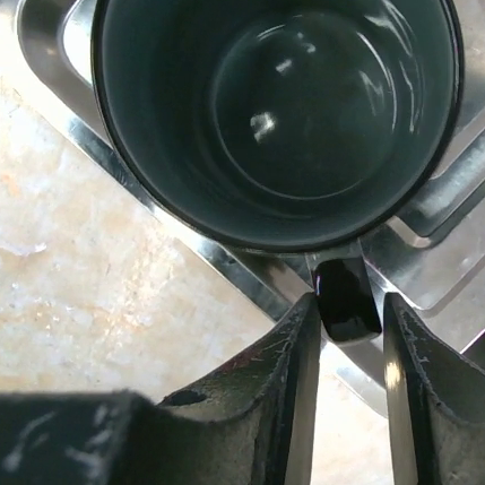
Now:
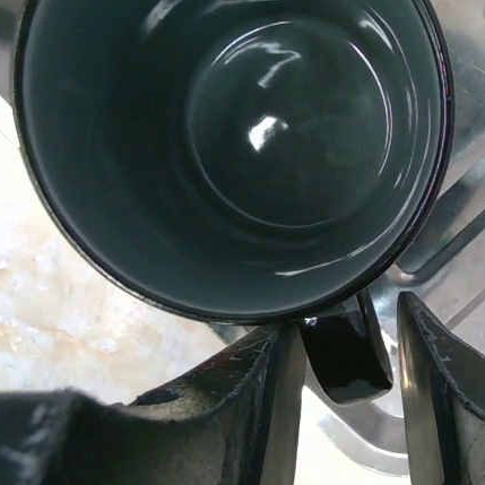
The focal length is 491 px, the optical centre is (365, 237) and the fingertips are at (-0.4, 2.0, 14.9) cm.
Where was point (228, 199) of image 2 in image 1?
[250, 176]
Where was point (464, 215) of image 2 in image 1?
[470, 181]
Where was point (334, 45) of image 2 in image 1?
[343, 35]
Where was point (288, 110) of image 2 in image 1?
[302, 96]
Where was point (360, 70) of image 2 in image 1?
[367, 58]
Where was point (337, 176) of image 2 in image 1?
[347, 153]
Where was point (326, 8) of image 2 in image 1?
[337, 1]
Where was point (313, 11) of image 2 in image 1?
[325, 5]
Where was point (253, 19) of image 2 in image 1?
[268, 15]
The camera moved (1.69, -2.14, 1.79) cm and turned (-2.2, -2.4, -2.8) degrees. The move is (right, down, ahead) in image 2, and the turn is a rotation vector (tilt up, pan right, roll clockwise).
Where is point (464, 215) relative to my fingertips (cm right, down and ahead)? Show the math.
In image 1: (470, 181)
Lens distortion: small
Without the rotation = (470, 181) rotated by (2.2, 2.4, 2.8) degrees = (495, 167)
Shift in y = 167 - 215 = -48 px
Pixels from centre = 167 - 237 = -70 px
Depth = (focal length · move down - pixels from centre · move ahead) / shift = (491 · (-2.14) - (-70) · 1.79) / (-48) = (-1050.74 - (-125.3)) / (-48) = -925.44 / (-48) = 19.3 cm
Right of the camera = (x - centre x) · depth / focal length = (464 - 365) · 19.3 / 491 = 3.9 cm
Down from the camera = (y - centre y) · depth / focal length = (215 - 237) · 19.3 / 491 = -0.9 cm
From the fingertips = (right, down, depth) - fingertips = (3.9, -0.9, 19.3) - (-0.4, 2.0, 14.9) = (4.3, -2.9, 4.4) cm
Between the fingers? no
